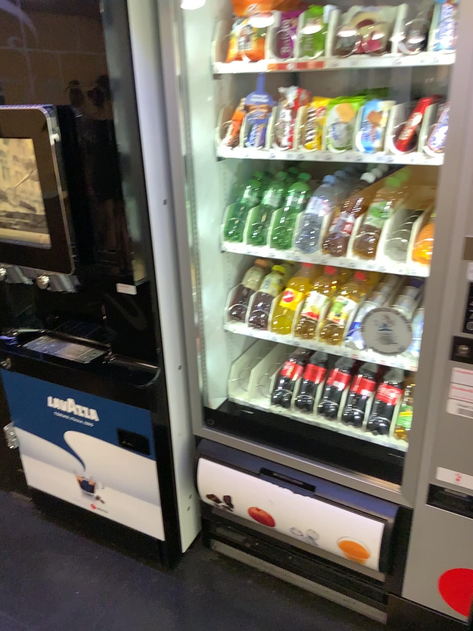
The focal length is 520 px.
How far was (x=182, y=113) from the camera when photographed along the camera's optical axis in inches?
52.5

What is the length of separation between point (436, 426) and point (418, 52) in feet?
2.84

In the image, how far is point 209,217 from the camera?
154 cm

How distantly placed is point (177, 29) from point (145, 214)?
0.45 m

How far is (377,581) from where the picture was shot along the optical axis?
1.57 m

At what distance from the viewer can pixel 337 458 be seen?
1488 mm

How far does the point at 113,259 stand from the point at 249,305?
0.47 metres

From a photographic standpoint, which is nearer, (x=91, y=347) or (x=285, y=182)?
(x=285, y=182)

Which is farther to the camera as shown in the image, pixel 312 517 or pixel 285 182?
pixel 285 182

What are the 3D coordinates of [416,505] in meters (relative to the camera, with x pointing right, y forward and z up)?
(0.47, 1.38, -0.52)

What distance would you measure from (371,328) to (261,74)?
2.74 ft

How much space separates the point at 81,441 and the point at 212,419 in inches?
18.4

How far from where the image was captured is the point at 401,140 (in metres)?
1.25

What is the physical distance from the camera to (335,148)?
1315 millimetres

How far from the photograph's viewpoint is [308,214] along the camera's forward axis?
149cm

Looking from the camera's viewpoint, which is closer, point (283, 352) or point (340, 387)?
point (340, 387)

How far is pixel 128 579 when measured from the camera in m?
1.79

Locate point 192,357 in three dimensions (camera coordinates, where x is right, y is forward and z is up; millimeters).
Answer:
(-135, 1629, -152)

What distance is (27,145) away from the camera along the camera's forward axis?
135 centimetres

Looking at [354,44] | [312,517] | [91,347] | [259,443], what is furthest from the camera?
[91,347]

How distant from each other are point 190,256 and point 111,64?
526mm

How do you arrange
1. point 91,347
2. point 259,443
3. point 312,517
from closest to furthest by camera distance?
1. point 312,517
2. point 259,443
3. point 91,347

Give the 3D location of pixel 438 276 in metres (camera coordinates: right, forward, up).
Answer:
(0.44, 1.13, 0.07)
